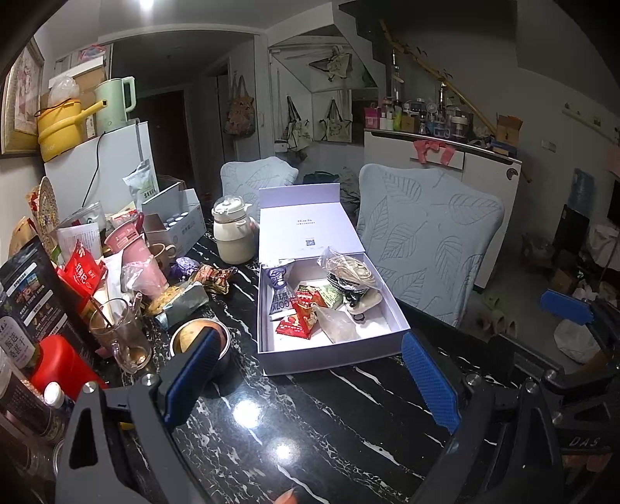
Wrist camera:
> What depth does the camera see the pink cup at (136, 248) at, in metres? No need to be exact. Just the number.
0.41
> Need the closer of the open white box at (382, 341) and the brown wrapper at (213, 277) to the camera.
open white box
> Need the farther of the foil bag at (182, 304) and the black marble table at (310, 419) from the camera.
foil bag
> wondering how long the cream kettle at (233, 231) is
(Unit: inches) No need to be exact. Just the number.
7
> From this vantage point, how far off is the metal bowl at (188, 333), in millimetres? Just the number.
295
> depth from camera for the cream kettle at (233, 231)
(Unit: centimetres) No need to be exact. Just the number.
52
